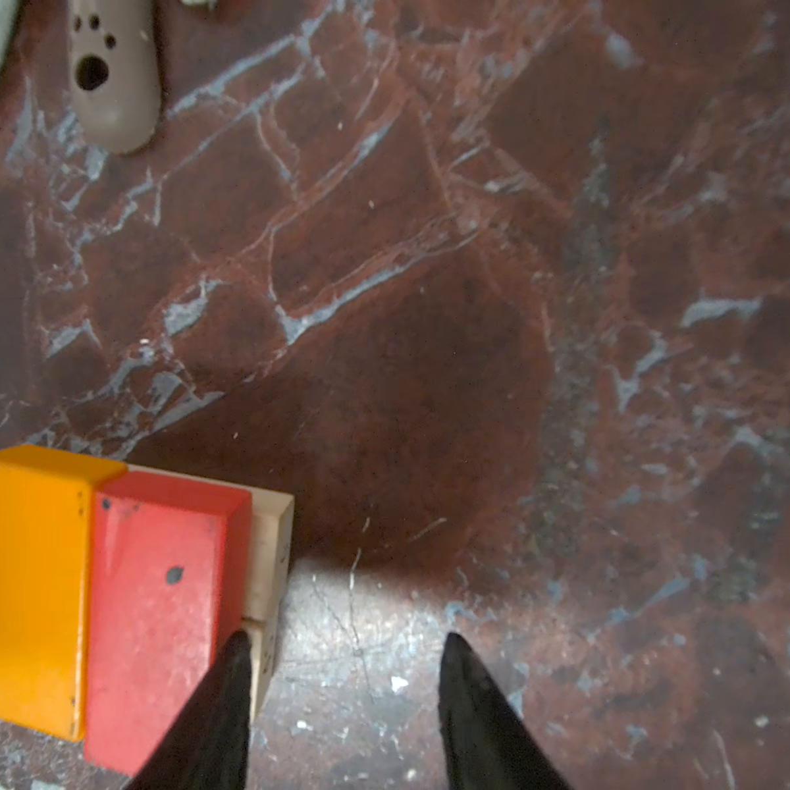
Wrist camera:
**Question:** Quick sanity check: is the red block closer than 67 millimetres to the end effector tips? True or false?
**Answer:** true

